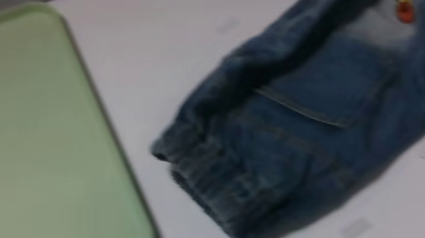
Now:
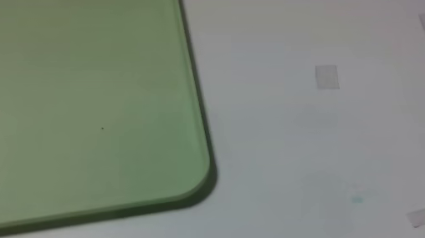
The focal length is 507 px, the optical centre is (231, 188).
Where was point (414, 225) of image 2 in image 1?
out of view
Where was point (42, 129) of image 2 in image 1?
out of view
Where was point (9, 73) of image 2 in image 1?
out of view
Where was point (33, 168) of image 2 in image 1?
out of view
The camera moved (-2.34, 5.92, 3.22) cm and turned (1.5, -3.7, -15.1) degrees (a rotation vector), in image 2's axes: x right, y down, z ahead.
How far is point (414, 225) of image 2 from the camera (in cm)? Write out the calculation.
Match in image 1: out of view, so can't triangulate
Depth by eye ~ 40.1 cm
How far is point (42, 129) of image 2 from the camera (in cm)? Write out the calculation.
Match in image 1: out of view, so can't triangulate
Depth by eye ~ 44.0 cm
